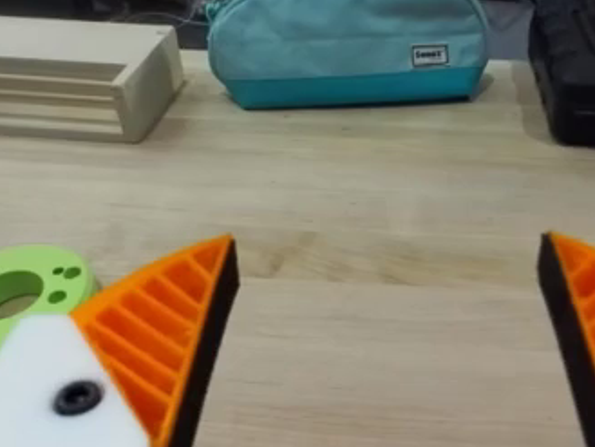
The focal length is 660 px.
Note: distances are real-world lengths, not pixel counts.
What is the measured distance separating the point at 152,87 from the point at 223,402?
303 millimetres

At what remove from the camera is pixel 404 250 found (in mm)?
420

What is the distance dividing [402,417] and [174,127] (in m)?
0.327

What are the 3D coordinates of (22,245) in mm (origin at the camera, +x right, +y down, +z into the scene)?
(-176, 14, 454)

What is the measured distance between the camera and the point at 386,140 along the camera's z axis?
0.522 metres

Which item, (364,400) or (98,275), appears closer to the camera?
(364,400)

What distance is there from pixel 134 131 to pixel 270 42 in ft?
0.425

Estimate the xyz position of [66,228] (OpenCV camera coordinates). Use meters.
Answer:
(-0.153, 0.003, 0.464)

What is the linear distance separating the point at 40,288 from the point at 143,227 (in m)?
0.079

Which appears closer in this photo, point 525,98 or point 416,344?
point 416,344

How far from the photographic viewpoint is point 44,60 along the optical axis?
1.806ft

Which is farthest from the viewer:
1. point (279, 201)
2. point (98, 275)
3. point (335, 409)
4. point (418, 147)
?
point (418, 147)

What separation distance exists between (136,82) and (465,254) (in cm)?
28.9

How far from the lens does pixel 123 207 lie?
47.8 centimetres

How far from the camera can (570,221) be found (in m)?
0.429

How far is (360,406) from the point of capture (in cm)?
33.4

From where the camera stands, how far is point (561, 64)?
0.483 m

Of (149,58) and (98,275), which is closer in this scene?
(98,275)

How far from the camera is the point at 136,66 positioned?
53.3cm

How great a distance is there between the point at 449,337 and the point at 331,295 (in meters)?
0.075

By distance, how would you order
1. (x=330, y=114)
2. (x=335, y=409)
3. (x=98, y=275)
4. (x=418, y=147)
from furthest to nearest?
(x=330, y=114) > (x=418, y=147) > (x=98, y=275) > (x=335, y=409)

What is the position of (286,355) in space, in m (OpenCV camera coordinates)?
(-0.005, 0.072, 0.364)

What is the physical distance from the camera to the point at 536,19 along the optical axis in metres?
0.569
